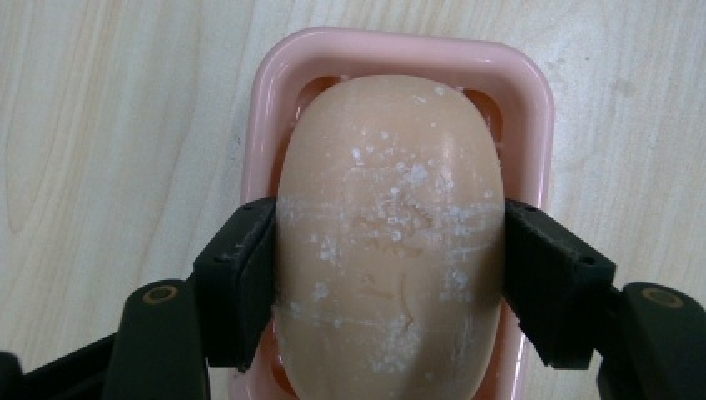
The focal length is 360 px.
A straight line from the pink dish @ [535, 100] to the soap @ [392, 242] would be 0.06 m long.
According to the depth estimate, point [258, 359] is 0.10 m from the camera.
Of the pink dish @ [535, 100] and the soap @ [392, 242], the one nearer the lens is the soap.
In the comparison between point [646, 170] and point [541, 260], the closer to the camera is point [541, 260].
